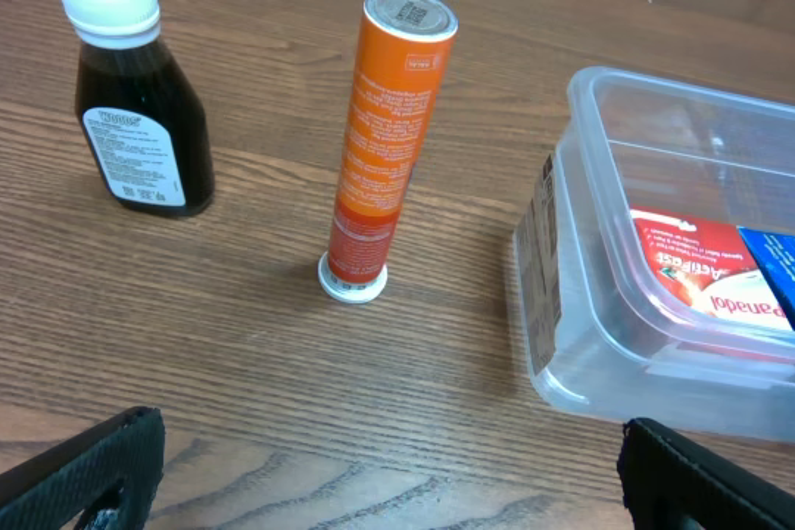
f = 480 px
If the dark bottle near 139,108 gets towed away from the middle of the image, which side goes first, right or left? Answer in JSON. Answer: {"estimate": "left"}
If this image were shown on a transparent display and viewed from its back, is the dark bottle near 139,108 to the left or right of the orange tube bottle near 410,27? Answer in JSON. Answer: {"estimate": "right"}
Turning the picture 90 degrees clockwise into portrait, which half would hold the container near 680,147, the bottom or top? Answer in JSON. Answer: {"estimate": "bottom"}
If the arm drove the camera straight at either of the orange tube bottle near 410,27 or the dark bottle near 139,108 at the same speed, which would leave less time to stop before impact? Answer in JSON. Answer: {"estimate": "the orange tube bottle"}
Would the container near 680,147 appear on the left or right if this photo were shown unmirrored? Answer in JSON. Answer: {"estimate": "right"}
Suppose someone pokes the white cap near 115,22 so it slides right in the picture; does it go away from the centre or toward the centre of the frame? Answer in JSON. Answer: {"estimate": "toward the centre"}
